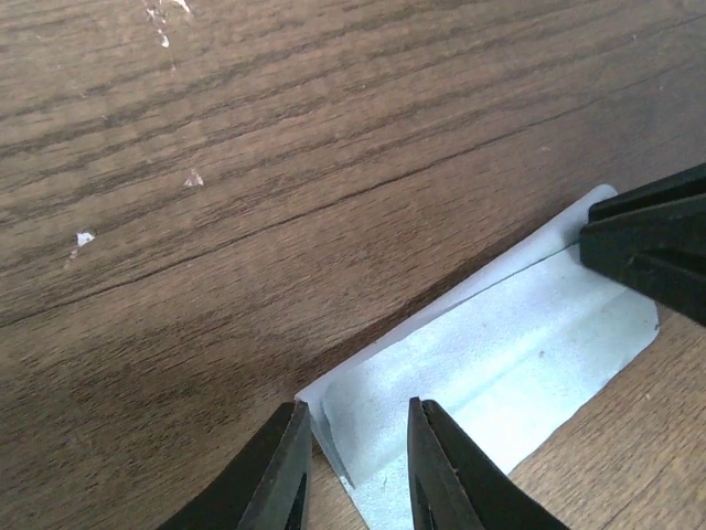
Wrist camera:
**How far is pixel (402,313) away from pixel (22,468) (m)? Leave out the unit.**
0.106

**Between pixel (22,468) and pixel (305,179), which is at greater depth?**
pixel (305,179)

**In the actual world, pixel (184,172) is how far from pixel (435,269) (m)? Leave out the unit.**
0.085

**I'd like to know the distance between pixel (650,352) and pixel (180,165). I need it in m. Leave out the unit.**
0.182

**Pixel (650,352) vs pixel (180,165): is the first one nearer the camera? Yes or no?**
no

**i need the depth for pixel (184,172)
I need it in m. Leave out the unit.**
0.129

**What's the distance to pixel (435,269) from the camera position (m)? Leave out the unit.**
0.146

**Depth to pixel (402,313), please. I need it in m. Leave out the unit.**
0.139

